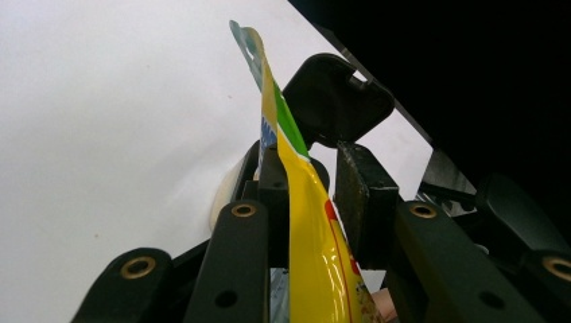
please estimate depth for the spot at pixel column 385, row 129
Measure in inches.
17.1 inches
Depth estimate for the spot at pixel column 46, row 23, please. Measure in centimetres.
26.6 centimetres
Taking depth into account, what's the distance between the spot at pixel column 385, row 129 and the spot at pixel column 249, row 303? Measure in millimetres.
422 millimetres
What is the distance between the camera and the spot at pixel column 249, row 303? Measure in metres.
0.049 metres
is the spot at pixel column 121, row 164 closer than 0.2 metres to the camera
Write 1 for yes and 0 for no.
0
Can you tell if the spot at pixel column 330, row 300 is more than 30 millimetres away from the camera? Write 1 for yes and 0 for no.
1
